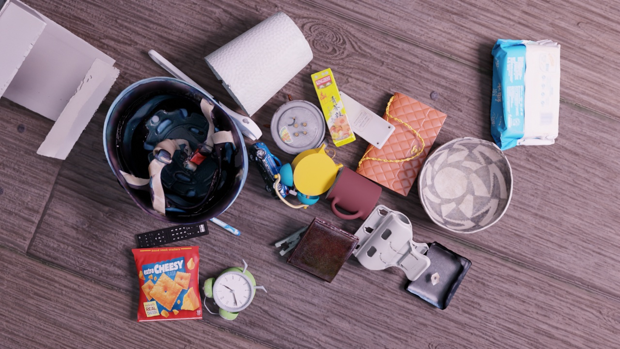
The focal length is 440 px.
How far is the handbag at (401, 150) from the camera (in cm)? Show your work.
Edge pixels: (421, 102), (381, 185)
Actual size ≈ 17.7 cm
Size in pixels = √((421 - 381)² + (185 - 102)²) = 92 px
Depth = focal length × actual size / size in pixels = 440 × 17.7 / 92 = 84.7 cm
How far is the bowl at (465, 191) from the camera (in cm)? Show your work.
Edge pixels: (464, 137), (464, 233)
Actual size ≈ 18.3 cm
Size in pixels = 233 - 137 = 96 px
Depth = focal length × actual size / size in pixels = 440 × 18.3 / 96 = 83.9 cm
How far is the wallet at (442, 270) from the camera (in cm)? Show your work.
Edge pixels: (451, 250), (424, 300)
Actual size ≈ 11.2 cm
Size in pixels = √((451 - 424)² + (300 - 250)²) = 57 px
Depth = focal length × actual size / size in pixels = 440 × 11.2 / 57 = 86.5 cm
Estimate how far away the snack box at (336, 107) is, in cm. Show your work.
Edge pixels: (320, 71), (346, 144)
Actual size ≈ 14.7 cm
Size in pixels = √((346 - 320)² + (144 - 71)²) = 77 px
Depth = focal length × actual size / size in pixels = 440 × 14.7 / 77 = 84.0 cm
